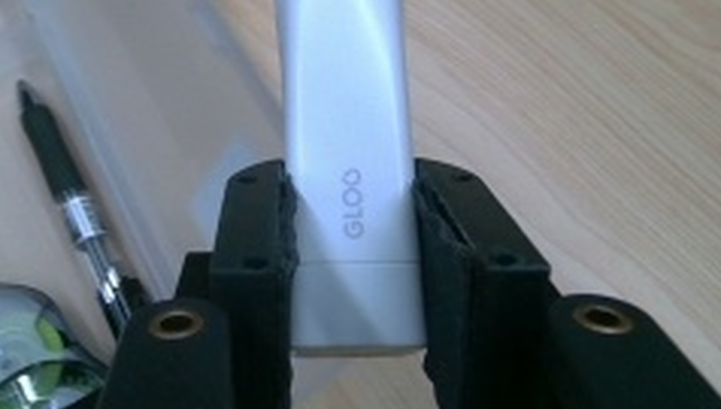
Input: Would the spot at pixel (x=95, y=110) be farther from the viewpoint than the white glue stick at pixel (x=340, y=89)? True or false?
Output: True
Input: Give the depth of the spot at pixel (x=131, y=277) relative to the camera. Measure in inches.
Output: 8.0
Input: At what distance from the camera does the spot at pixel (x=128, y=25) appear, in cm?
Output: 25.0
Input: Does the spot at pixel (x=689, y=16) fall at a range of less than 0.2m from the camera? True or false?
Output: False
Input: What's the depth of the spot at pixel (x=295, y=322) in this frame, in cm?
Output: 9.1
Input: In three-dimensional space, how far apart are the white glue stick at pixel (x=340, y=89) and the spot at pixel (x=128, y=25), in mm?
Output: 182
